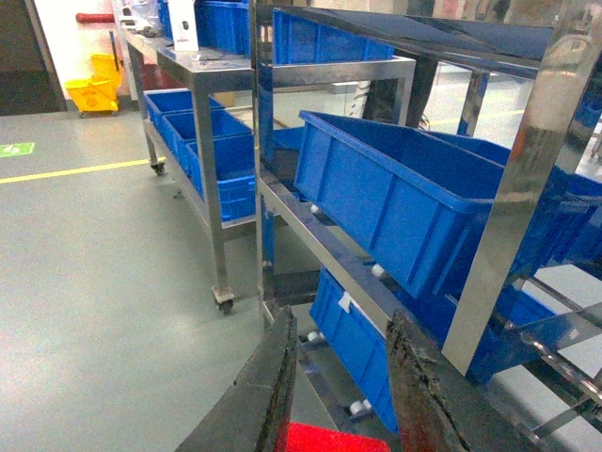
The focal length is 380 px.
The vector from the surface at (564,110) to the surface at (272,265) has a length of 89.8 centimetres.
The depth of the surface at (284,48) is 115.0 centimetres.
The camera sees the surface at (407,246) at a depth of 57.8 centimetres.
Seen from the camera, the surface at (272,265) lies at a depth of 110.6 centimetres.
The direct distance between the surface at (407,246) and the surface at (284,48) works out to 85.1 centimetres.
